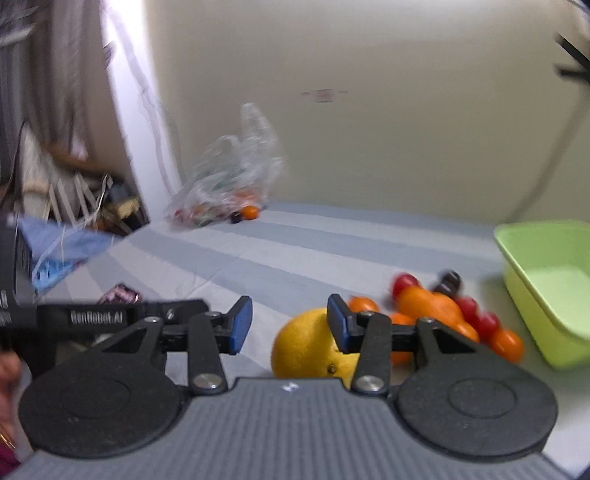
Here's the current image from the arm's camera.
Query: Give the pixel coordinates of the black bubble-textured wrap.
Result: Not in frame
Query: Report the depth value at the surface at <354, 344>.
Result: 9.7 centimetres
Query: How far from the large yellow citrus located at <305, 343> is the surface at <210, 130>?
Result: 67.9 centimetres
